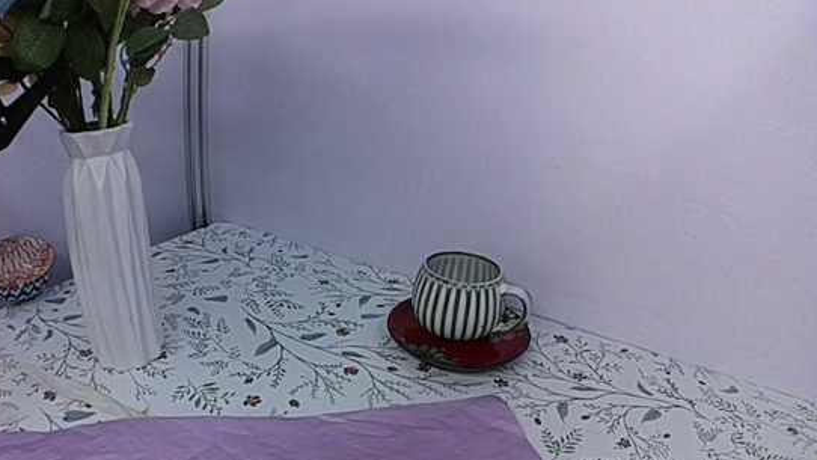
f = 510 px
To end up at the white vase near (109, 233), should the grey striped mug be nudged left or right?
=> left
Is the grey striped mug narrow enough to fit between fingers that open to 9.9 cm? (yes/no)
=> no
